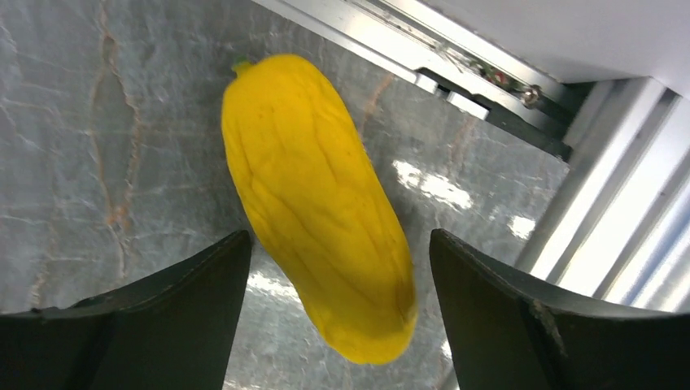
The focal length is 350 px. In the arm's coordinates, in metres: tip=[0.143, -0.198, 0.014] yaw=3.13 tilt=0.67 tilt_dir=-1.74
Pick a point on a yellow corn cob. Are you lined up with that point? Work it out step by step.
Yellow corn cob: pixel (313, 196)
Where the gripper would land if lowered straight down: (339, 235)
Offset right in the picture ≈ -0.012 m
Offset up in the picture ≈ 0.025 m
Picture right, in the arm's axes = (cos(yaw), sin(yaw)) = (cos(3.13), sin(3.13)) = (-1.000, 0.012)
Picture up, in the arm's axes = (-sin(yaw), cos(yaw)) = (-0.012, -1.000)
Move = offset right · picture right + offset up · picture up = -0.012 · (-1.000, 0.012) + 0.025 · (-0.012, -1.000) = (0.012, -0.025) m
Goal = tip + move = (0.143, -0.198) + (0.012, -0.025) = (0.155, -0.223) m
Length of the move = √(0.012² + (-0.025)²) = 0.028 m
Lined up (within 0.02 m)? 0.028 ≥ 0.02, so no
